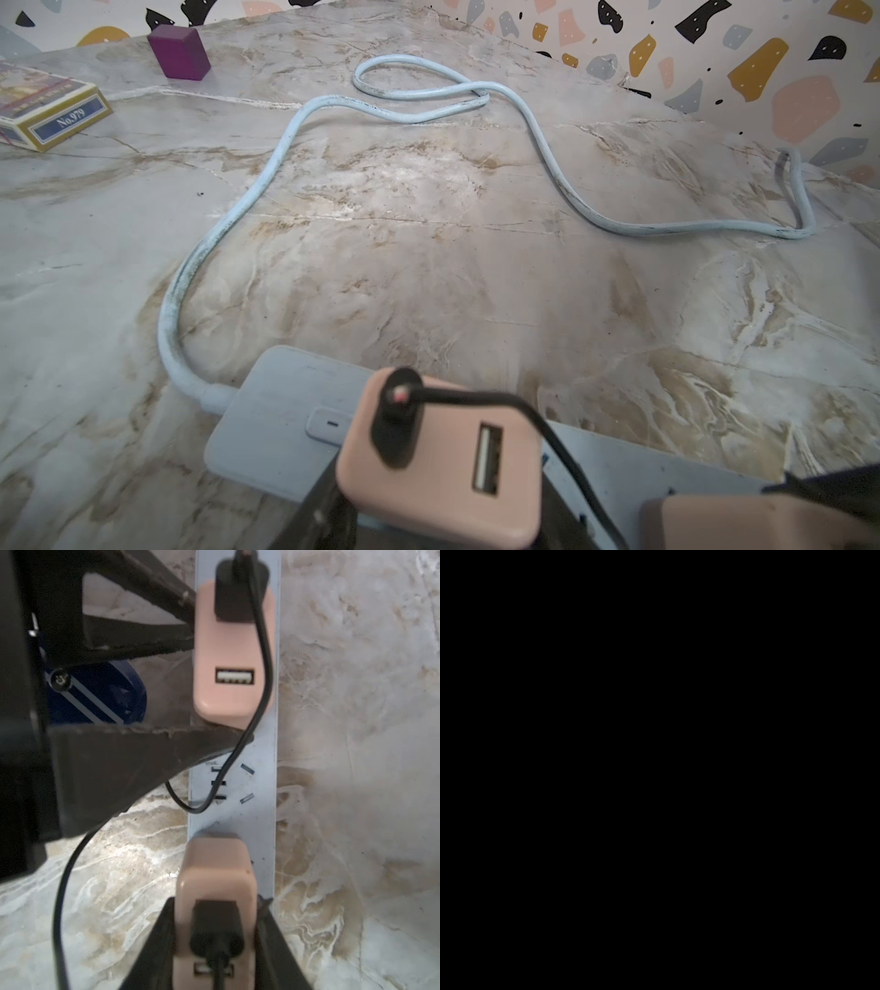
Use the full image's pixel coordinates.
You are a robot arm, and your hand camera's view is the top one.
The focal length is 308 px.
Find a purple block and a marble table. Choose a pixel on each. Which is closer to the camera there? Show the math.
Purple block: pixel (176, 53), depth ≈ 26.1 cm
Marble table: pixel (428, 261), depth ≈ 18.7 cm
Compare the depths: 18.7 < 26.1
Closer: marble table
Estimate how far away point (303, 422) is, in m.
0.099
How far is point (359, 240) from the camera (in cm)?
19.1
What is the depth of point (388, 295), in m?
0.170
